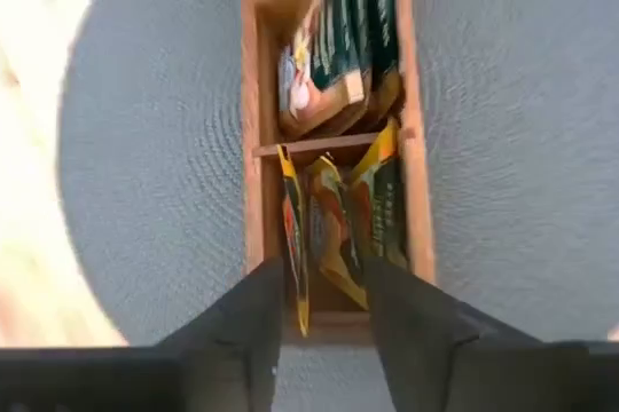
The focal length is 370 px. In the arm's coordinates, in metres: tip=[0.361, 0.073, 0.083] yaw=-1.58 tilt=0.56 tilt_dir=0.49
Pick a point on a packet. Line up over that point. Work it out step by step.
Packet: pixel (339, 263)
Going straight down, the gripper lands at: (350, 266)
Offset right in the image ≈ -0.005 m
Offset up in the image ≈ 0.001 m
Image right, in the arm's axes = (cos(yaw), sin(yaw)) = (cos(-1.58), sin(-1.58)) = (-0.009, -1.000)
Image up, in the arm's axes = (-sin(yaw), cos(yaw)) = (1.000, -0.009)
Move = offset right · image right + offset up · image up = -0.005 · (-0.009, -1.000) + 0.001 · (1.000, -0.009) = (0.001, 0.005) m
New position = tip + move = (0.361, 0.073) + (0.001, 0.005) = (0.362, 0.078) m
Distance to move = √(0.001² + 0.005²) = 0.005 m
Lined up before the move (within 0.02 m)? 0.005 < 0.02, so yes
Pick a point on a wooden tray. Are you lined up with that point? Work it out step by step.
Wooden tray: pixel (339, 322)
Going straight down, the gripper lands at: (350, 266)
Offset right in the image ≈ -0.003 m
Offset up in the image ≈ -0.021 m
Image right, in the arm's axes = (cos(yaw), sin(yaw)) = (cos(-1.58), sin(-1.58)) = (-0.009, -1.000)
Image up, in the arm's axes = (-sin(yaw), cos(yaw)) = (1.000, -0.009)
Move = offset right · image right + offset up · image up = -0.003 · (-0.009, -1.000) + (-0.021) · (1.000, -0.009) = (-0.021, 0.003) m
New position = tip + move = (0.361, 0.073) + (-0.021, 0.003) = (0.340, 0.076) m
Distance to move = √((-0.021)² + 0.003²) = 0.021 m
Lined up (within 0.02 m)? 0.021 ≥ 0.02, so no
